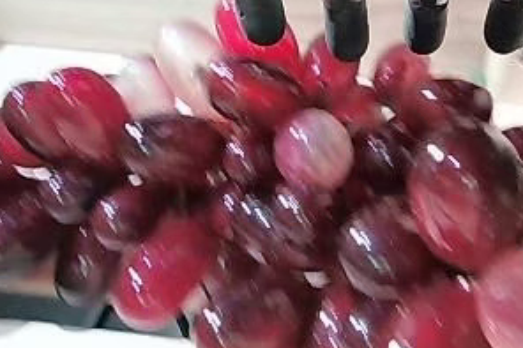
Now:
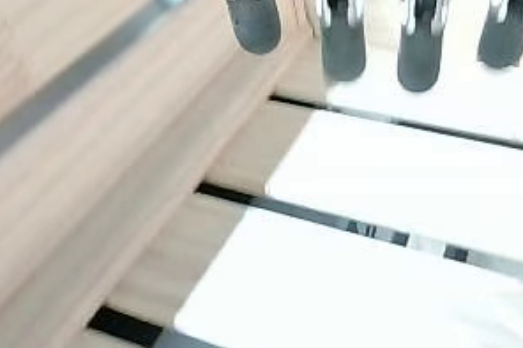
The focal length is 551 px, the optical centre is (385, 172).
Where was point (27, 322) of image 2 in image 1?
out of view
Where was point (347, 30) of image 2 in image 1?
moved
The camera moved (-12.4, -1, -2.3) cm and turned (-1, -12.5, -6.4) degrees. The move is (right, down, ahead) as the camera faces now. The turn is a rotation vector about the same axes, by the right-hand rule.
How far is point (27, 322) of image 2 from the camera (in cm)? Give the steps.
Same point in image 1: out of view, so can't triangulate
Depth ≈ 18.6 cm
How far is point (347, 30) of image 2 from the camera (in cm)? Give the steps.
Same point in image 1: it moved, so can't triangulate
Depth ≈ 15.5 cm
